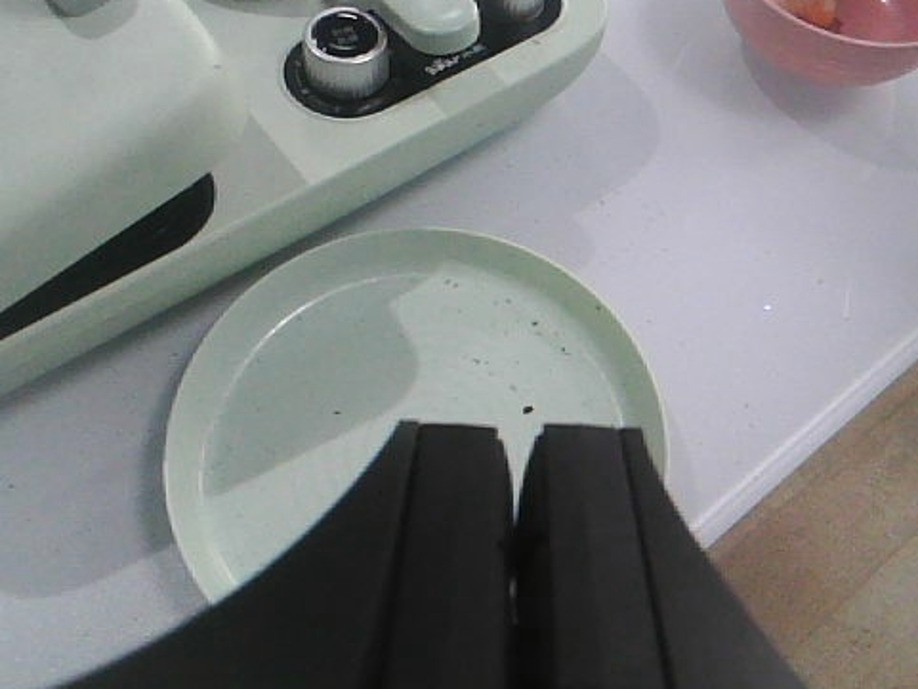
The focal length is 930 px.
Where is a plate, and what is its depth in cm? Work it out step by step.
Position in the image: (453, 327)
Opposite edges: (164, 452), (617, 321)
Size in the image = √((617 - 164)² + (452 - 321)²) = 472 px
Actual size ≈ 18.1 cm
Distance = focal length × actual size / size in the image = 930 × 18.1 / 472 = 35.7 cm
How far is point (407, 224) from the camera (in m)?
0.427
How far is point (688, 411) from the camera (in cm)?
39.2
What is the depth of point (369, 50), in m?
0.374
